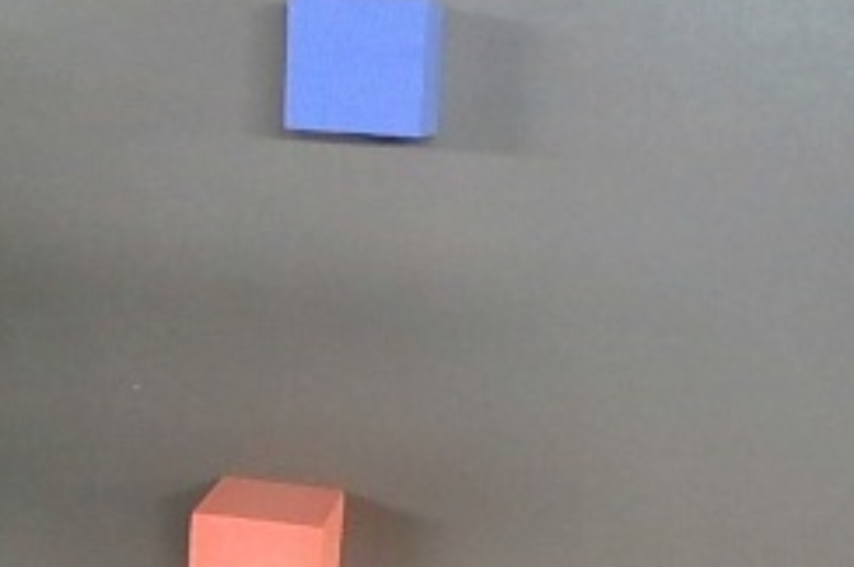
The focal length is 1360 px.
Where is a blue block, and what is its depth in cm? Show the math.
Position in the image: (358, 47)
Endpoints: (289, 61), (440, 67)
Size in pixels = sqrt((440 - 289)**2 + (67 - 61)**2) = 151 px
Actual size ~ 6.5 cm
Distance = focal length * actual size / size in pixels = 1360 * 6.5 / 151 = 58.5 cm
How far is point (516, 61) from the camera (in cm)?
63.8
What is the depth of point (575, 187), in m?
0.649
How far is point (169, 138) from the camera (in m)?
0.650
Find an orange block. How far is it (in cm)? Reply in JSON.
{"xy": [264, 537], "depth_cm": 62.8}
